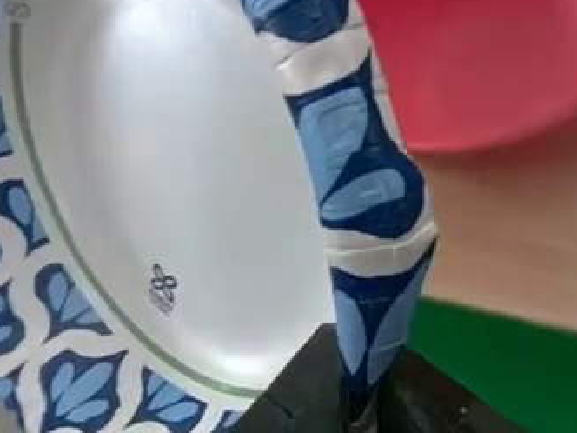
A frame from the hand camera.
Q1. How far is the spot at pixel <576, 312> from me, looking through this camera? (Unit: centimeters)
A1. Around 22.3 cm

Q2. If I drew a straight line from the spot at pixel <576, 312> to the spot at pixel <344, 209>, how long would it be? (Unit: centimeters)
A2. Around 19.1 cm

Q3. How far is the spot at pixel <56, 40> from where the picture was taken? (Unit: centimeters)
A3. Around 16.1 cm

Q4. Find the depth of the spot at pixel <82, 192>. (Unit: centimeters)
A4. Around 17.1 cm

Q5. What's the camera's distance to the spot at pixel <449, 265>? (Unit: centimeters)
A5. Around 25.9 cm

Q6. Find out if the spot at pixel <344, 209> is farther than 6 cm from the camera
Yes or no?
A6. Yes

